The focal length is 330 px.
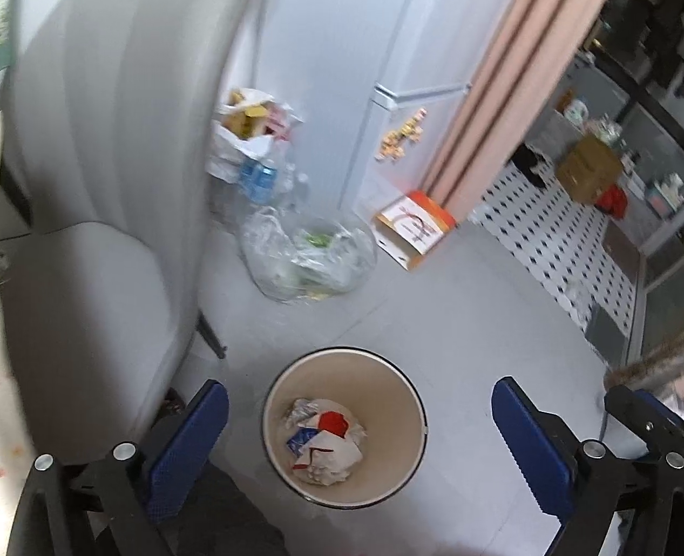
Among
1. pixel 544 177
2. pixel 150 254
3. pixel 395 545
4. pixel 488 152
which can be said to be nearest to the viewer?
pixel 150 254

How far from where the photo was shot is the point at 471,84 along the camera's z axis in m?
0.891

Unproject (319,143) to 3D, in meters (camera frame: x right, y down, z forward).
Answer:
(-0.068, -0.391, 0.909)

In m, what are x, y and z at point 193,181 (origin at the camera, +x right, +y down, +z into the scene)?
(-0.144, -0.093, 0.289)

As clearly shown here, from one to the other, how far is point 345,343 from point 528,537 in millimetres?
893

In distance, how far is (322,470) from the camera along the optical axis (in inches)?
22.53

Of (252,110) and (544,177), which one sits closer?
(252,110)

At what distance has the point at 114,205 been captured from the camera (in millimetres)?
463

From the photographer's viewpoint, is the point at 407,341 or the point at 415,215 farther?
the point at 415,215

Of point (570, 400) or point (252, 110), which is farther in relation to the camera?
point (570, 400)

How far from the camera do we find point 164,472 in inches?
2.49

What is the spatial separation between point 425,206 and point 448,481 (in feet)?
3.107

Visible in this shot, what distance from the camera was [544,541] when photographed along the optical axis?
672 millimetres

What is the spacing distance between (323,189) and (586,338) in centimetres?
129.0

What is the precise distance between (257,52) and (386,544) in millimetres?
1469

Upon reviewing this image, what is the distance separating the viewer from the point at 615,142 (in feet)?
5.566

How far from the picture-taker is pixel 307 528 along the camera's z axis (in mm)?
648

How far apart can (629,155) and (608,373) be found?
5.777 ft

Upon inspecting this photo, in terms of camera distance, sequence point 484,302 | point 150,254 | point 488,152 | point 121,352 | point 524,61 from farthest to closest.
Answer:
point 484,302
point 488,152
point 524,61
point 150,254
point 121,352

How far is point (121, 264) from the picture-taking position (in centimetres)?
46.0

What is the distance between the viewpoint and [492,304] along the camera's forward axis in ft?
3.801

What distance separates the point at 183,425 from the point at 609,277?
2161mm

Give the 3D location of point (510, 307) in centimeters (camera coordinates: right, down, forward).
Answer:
(65.4, 11.1, 117.5)
